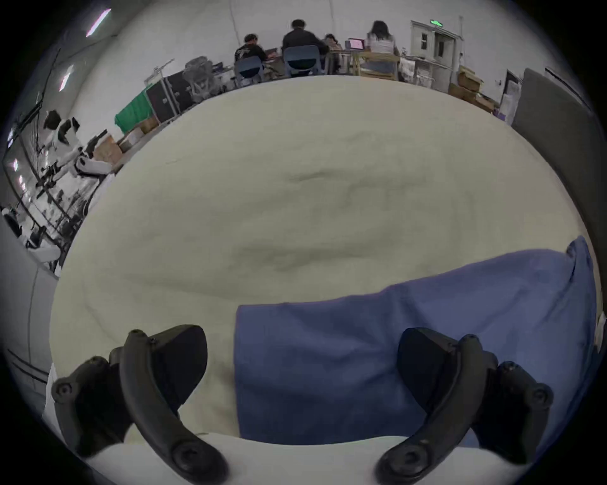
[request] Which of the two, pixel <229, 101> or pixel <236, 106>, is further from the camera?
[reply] pixel <229, 101>
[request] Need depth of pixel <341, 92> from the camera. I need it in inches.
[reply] 15.1 in
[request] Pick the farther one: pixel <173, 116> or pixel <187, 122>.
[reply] pixel <173, 116>
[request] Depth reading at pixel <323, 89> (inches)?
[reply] 16.5 in
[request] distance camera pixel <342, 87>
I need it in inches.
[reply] 16.5 in
